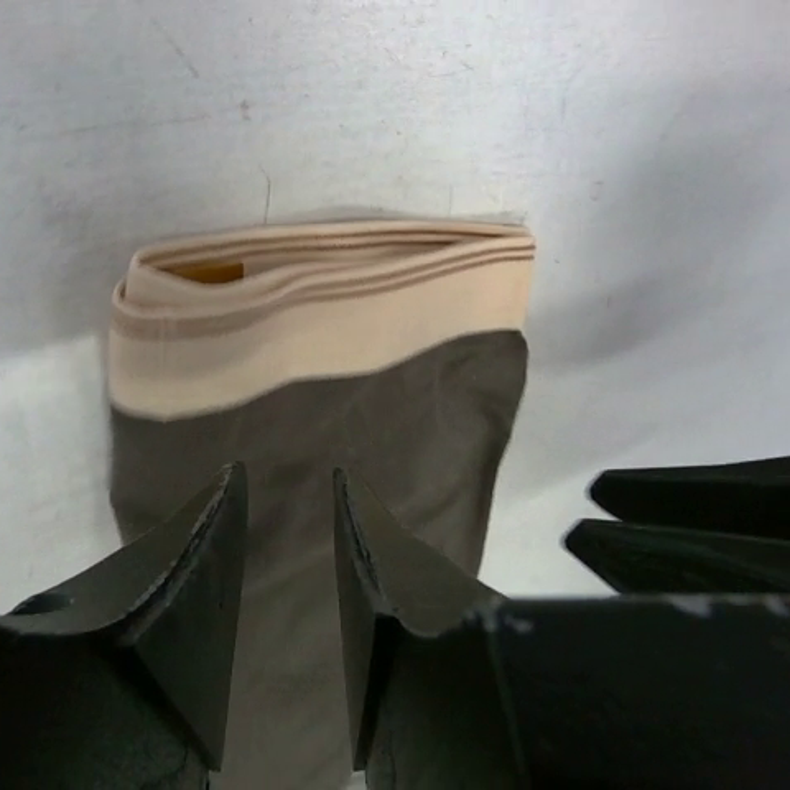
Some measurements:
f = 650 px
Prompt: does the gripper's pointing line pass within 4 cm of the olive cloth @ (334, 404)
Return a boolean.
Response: false

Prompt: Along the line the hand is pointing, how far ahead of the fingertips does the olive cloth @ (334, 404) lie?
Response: approximately 62 mm

